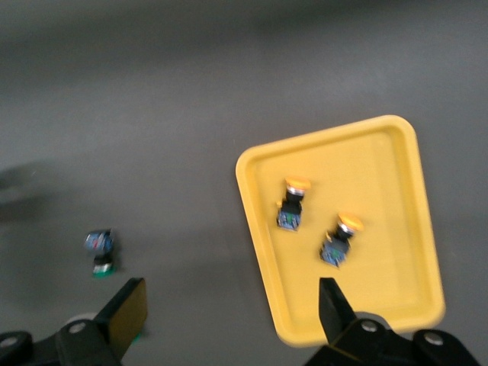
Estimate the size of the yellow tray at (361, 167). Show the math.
Real size ~ 27.0 cm
Opposite edges: (256, 254), (429, 216)
Apparent size = sqrt((429 - 256)**2 + (254 - 216)**2) = 177 px
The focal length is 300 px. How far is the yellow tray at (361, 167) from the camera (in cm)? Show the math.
Distance = focal length * real size / apparent size = 300 * 27.0 / 177 = 45.8 cm
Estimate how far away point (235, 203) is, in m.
0.496
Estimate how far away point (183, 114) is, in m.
0.481
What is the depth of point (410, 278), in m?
0.478
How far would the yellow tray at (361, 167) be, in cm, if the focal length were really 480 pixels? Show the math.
Distance = focal length * real size / apparent size = 480 * 27.0 / 177 = 73.2 cm
